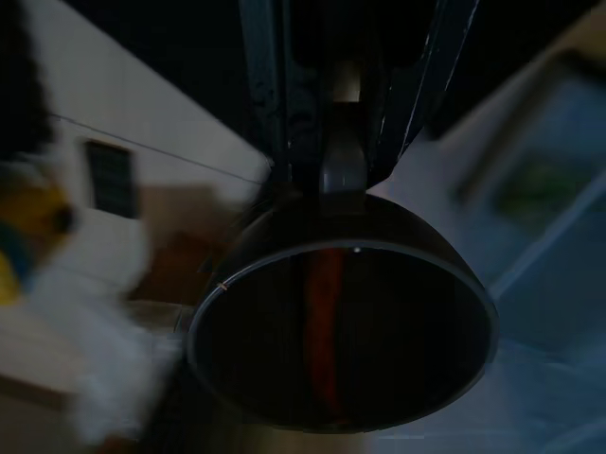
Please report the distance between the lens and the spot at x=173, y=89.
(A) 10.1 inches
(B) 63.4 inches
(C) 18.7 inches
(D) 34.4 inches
D

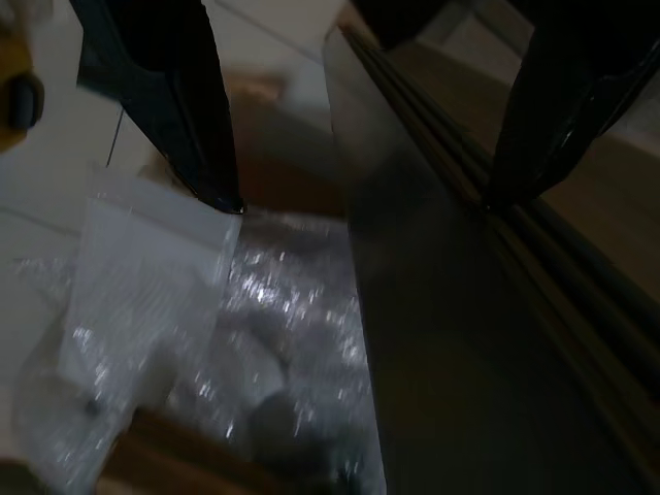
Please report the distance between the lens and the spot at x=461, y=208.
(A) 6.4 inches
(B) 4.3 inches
B

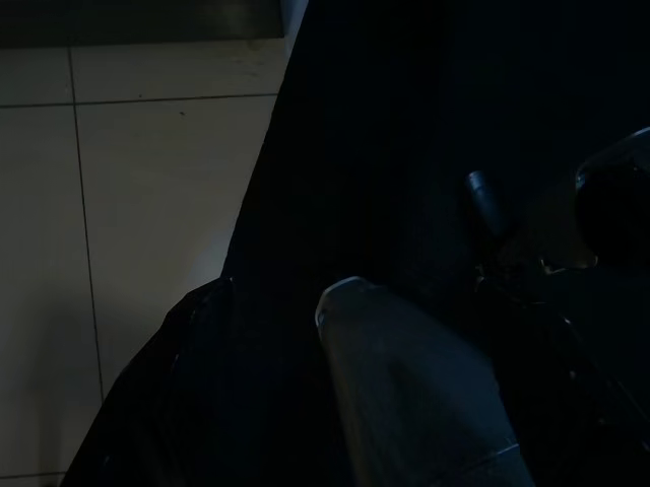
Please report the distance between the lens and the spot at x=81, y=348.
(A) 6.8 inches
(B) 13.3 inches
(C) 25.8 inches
C

